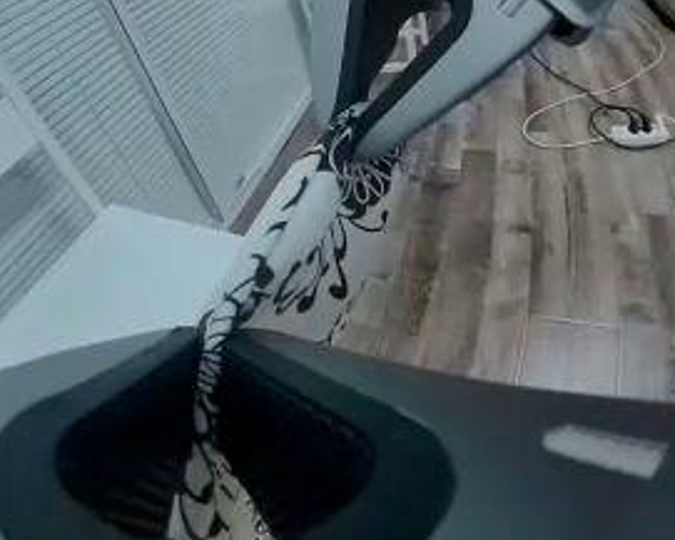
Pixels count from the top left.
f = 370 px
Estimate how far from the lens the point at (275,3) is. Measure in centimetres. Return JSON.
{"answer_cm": 113.9}
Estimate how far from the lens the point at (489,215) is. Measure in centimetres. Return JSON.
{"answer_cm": 105.0}
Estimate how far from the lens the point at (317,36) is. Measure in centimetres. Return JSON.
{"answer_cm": 14.7}
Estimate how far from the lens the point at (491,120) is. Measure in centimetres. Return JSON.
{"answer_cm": 125.0}
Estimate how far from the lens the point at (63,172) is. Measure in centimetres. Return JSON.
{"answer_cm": 53.9}
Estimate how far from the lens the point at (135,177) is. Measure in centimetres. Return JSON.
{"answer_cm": 82.3}
